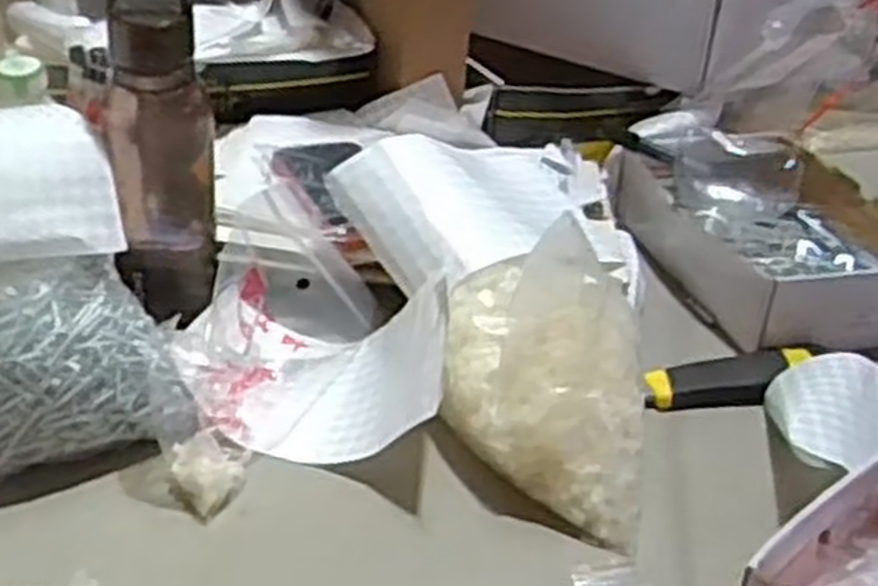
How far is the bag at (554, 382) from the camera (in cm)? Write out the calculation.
Edge pixels: (567, 212), (556, 515)
Real size ≈ 17.7 cm
Apparent size = √((567 - 556)² + (515 - 212)²) = 303 px
Focal length ≈ 1070 px
Distance from the camera = focal length × real size / apparent size = 1070 × 17.7 / 303 = 62.5 cm
